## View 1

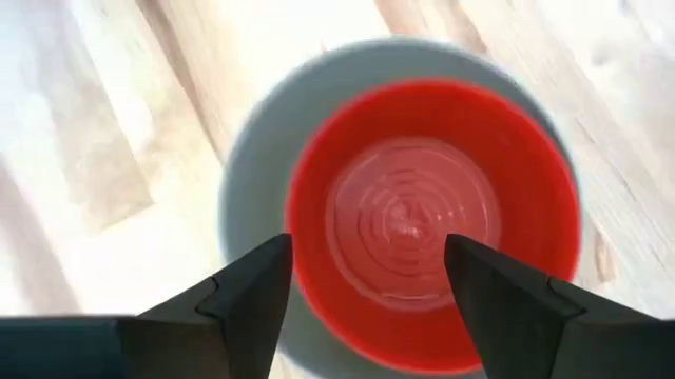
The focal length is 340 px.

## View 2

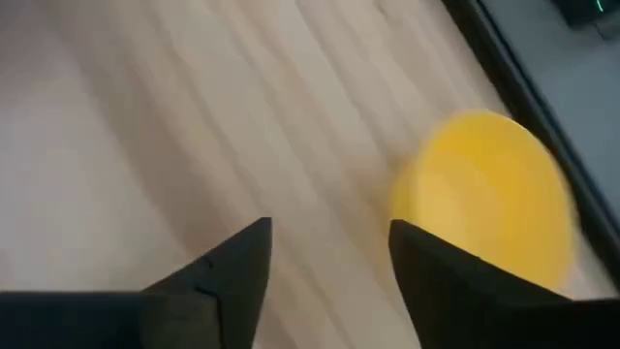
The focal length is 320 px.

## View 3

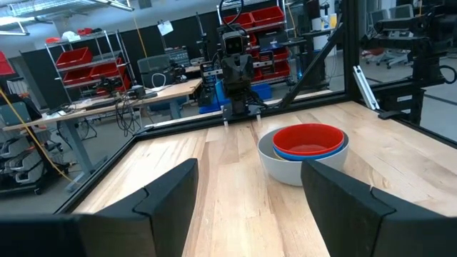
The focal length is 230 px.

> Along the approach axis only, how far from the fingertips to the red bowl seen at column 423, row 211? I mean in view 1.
53 millimetres.
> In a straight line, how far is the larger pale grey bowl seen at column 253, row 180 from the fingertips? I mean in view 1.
Roughly 70 millimetres.
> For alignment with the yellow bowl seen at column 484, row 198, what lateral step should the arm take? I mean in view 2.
114 millimetres to the right or so.
